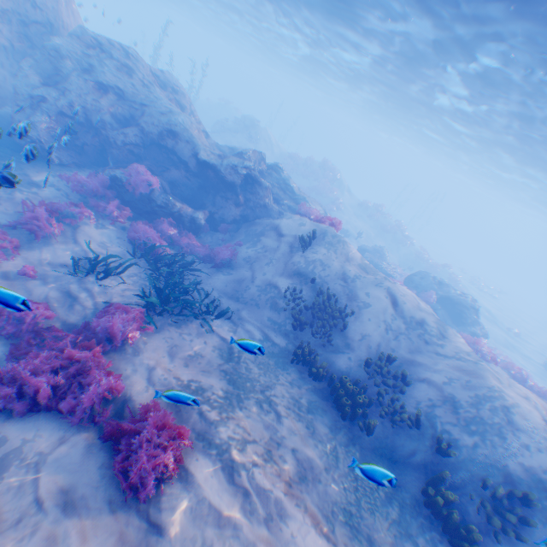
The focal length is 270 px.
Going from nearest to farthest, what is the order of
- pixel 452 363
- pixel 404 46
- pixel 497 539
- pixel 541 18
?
pixel 497 539, pixel 452 363, pixel 541 18, pixel 404 46

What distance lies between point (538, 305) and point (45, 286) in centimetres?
7127

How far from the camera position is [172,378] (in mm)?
6617

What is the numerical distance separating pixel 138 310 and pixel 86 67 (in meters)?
12.5

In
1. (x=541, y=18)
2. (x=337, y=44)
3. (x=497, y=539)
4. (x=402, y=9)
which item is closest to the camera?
(x=497, y=539)

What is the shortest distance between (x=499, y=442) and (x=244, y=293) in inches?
339

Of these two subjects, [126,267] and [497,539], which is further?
[126,267]

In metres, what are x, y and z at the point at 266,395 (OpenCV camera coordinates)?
(-0.19, 3.18, 7.15)

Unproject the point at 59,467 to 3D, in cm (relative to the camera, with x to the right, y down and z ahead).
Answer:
(-334, 303, 427)

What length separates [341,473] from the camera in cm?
591

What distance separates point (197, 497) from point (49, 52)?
57.1ft

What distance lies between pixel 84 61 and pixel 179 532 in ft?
57.1

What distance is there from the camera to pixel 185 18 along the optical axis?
53.5m

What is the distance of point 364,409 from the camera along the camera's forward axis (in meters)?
7.48

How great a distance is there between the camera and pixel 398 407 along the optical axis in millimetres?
7797

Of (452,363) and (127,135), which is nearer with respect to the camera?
(452,363)

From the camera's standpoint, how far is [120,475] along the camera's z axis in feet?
13.9

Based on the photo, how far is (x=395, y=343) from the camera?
9391mm

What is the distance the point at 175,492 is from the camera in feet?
14.1

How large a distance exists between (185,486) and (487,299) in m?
40.2

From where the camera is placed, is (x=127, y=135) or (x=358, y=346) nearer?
(x=358, y=346)

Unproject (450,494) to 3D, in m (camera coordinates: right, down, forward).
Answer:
(3.65, 4.55, 5.63)

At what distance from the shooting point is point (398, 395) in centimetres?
810
